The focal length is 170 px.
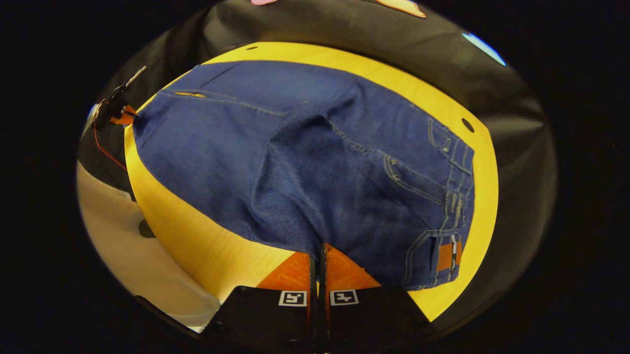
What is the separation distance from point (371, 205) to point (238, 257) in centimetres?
18.8

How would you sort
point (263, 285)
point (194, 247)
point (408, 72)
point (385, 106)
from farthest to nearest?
point (408, 72), point (385, 106), point (194, 247), point (263, 285)

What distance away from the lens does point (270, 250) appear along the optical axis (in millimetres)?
173

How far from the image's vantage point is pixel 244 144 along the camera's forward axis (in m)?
0.211

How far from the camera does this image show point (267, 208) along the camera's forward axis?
6.90 inches

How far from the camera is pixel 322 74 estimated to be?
27.1 centimetres

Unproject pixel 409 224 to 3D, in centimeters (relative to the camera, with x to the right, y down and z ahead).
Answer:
(12.2, 7.0, 17.6)

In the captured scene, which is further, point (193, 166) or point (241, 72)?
point (241, 72)

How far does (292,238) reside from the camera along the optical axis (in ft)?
0.524

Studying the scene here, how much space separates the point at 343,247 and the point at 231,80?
1.401ft

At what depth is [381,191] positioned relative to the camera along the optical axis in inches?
7.69

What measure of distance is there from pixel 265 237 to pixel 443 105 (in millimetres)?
556

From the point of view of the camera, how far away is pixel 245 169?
197mm

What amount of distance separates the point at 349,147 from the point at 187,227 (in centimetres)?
27.4

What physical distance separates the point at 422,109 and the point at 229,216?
40.9 cm

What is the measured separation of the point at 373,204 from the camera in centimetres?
18.8

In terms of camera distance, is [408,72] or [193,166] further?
[408,72]

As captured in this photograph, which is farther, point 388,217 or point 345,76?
point 345,76

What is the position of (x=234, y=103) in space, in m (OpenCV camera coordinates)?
(-0.150, -0.157, 0.244)

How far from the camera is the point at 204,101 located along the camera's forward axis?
9.94 inches

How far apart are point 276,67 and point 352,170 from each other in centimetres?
32.3

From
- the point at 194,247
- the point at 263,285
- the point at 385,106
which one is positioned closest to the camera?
the point at 263,285

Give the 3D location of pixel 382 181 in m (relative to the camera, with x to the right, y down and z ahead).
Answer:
(0.088, 0.007, 0.197)
